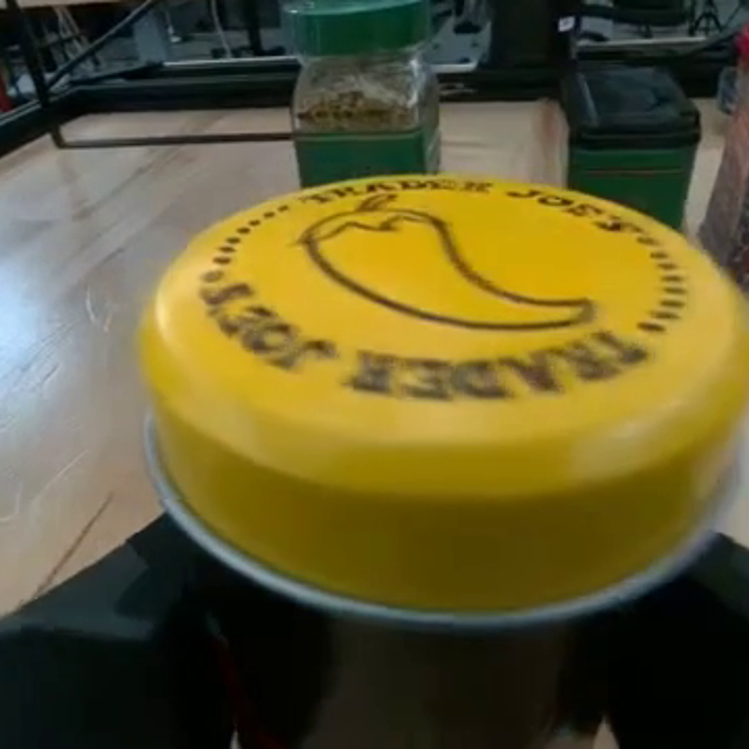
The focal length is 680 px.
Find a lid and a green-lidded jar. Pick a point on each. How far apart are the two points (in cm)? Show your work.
Lid: at (448, 354), depth ≈ 5.3 cm
Green-lidded jar: at (365, 92), depth ≈ 19.8 cm
Gap in the image plane ≈ 8.3 cm
Depth gap = 19.8 − 5.3 = 14.5 cm
Straight-line distance = √(gap in the image plane² + depth gap²) = √(8.3² + 14.5²) = 16.7 cm
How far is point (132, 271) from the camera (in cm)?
31.5
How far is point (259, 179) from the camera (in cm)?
39.9
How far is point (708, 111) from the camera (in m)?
0.42
